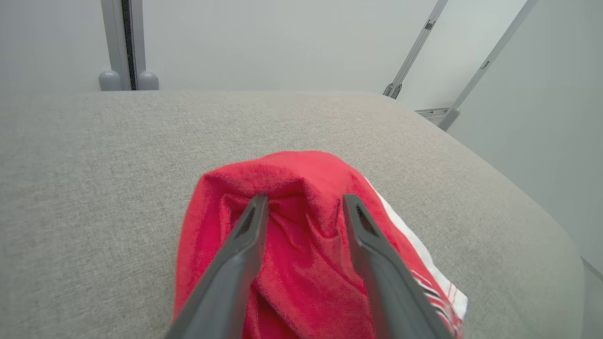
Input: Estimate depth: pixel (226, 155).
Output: ~0.231 m.
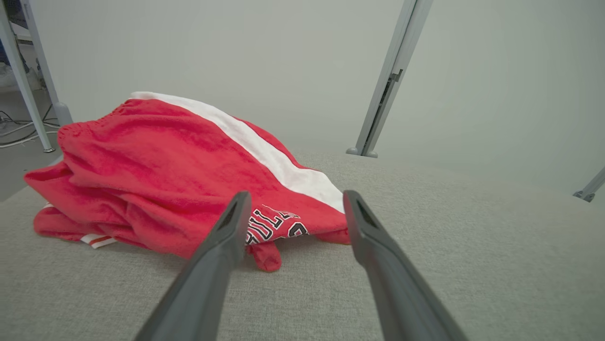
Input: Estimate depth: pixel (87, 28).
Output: ~0.606 m.
